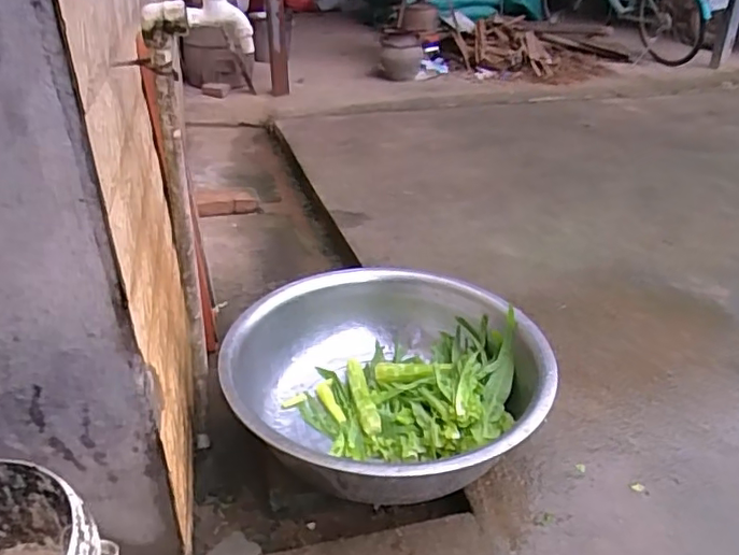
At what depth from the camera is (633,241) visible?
5.213 feet

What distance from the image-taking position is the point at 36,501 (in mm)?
653

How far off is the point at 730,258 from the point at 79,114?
1516mm

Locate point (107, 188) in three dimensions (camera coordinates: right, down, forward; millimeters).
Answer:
(-251, -85, 589)

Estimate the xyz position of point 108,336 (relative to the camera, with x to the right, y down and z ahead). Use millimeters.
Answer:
(-279, 63, 660)

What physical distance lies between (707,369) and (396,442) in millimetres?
612

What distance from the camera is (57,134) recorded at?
0.55 m

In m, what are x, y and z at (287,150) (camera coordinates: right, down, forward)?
(-0.345, -0.539, 2.595)

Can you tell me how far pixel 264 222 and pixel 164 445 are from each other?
1.30 meters

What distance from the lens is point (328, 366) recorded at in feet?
4.08

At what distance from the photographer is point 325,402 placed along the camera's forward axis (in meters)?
1.12

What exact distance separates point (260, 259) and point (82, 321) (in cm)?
112.0

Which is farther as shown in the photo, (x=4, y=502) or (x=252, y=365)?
(x=252, y=365)

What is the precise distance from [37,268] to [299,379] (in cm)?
67.5

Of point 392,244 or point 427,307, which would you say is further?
point 392,244

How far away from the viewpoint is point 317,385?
116.9cm

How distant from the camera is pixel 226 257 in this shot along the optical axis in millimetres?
1727

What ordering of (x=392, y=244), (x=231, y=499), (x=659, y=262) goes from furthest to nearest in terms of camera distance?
1. (x=392, y=244)
2. (x=659, y=262)
3. (x=231, y=499)

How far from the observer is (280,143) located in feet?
8.78

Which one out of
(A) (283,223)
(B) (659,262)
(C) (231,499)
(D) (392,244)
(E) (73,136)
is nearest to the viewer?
(E) (73,136)

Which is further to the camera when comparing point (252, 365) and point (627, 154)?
point (627, 154)

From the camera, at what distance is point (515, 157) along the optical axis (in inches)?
81.22

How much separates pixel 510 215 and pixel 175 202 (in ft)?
3.75
